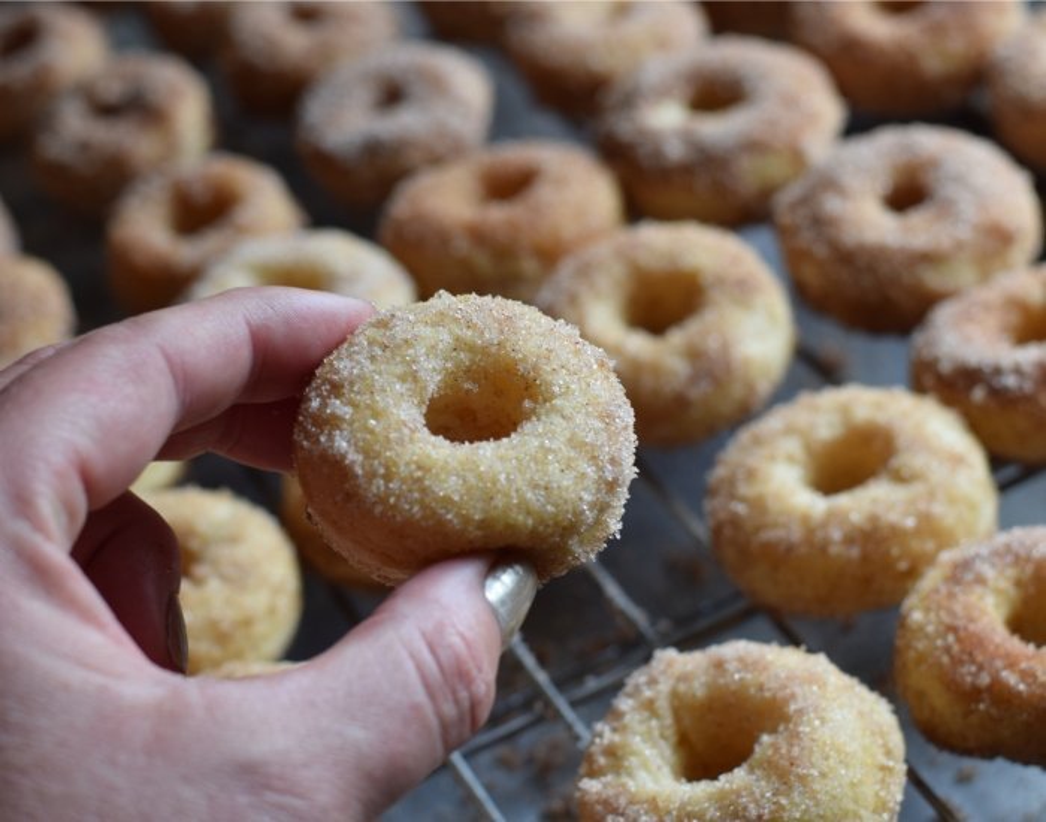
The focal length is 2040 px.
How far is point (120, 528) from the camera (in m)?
0.309
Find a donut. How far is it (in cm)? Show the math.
Position in the image: (465, 440)
Endpoints: (295, 443), (632, 437)
Apparent span = √((632 − 295)² + (443 − 437)²) = 337 px
Physical span ≈ 4.7 cm
Distance from the camera = focal length × physical span / apparent span = 2040 × 4.7 / 337 = 28.5 cm
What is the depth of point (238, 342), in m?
0.292
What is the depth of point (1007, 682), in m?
0.328
